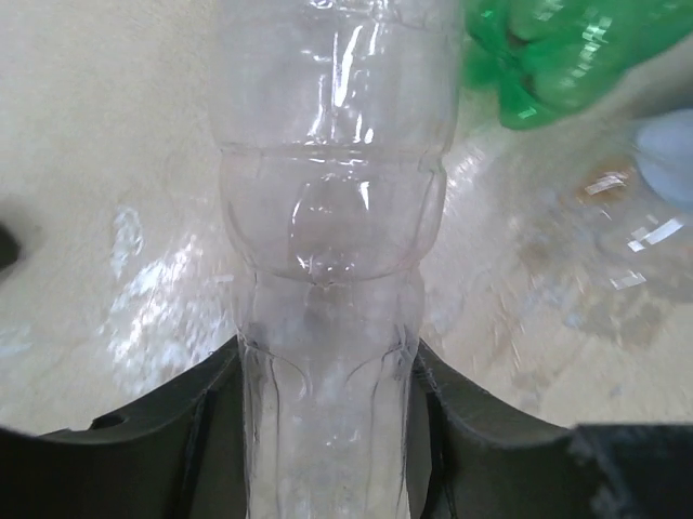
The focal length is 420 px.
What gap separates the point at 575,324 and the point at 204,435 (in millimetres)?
203

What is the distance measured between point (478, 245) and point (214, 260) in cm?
12.6

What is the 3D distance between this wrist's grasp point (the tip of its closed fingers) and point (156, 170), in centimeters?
10.8

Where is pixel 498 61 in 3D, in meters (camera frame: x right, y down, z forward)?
(0.053, -0.073, 0.152)

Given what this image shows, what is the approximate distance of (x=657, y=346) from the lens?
0.755 feet

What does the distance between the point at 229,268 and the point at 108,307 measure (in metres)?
0.06

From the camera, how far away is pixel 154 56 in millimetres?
174

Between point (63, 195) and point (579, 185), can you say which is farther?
point (579, 185)

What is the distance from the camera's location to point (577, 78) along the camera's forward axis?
140mm

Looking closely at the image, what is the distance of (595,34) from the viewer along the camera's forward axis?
134 millimetres

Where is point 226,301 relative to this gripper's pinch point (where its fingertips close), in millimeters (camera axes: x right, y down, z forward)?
(-52, -6, 52)

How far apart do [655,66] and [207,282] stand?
234 millimetres

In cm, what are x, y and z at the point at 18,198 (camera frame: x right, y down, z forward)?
(-14.5, -2.8, 18.1)

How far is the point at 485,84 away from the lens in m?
0.17

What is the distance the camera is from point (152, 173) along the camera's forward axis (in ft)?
0.60

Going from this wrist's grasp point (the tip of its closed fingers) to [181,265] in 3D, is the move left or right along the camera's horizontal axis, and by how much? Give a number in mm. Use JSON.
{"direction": "left", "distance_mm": 71}

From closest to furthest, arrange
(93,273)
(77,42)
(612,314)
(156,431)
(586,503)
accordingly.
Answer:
(586,503) → (156,431) → (77,42) → (93,273) → (612,314)

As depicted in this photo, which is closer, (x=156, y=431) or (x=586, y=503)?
(x=586, y=503)

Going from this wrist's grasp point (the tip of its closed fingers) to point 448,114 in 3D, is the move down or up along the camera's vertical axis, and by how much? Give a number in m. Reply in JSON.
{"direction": "up", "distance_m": 0.089}

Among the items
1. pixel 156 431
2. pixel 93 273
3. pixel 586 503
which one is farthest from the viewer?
pixel 93 273

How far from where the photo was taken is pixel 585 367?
0.23 meters

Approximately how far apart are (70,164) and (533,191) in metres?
0.21

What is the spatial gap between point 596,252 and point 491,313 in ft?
0.20

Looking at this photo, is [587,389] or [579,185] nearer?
[579,185]

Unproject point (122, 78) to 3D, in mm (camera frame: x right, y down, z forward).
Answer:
(-97, -77, 175)

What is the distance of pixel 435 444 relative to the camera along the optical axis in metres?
0.07

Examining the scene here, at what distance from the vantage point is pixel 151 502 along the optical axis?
0.197 feet
